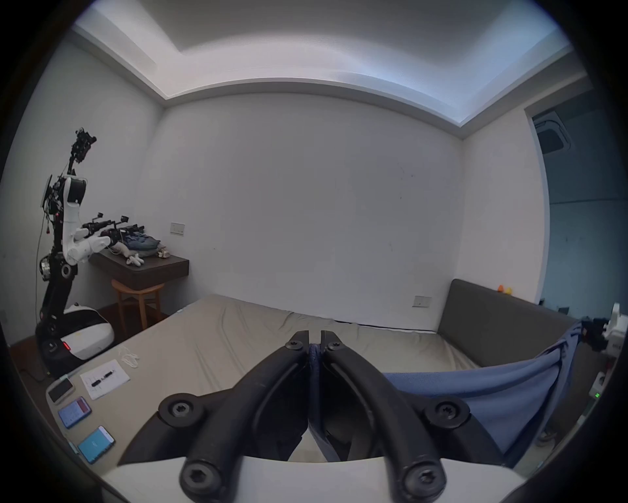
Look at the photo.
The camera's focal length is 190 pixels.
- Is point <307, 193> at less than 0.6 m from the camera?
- nope
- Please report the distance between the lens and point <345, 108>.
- around 1.27 m
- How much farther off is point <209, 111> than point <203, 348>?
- around 0.55 m
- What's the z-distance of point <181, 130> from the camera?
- around 1.29 m
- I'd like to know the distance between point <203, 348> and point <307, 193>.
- around 1.19 m
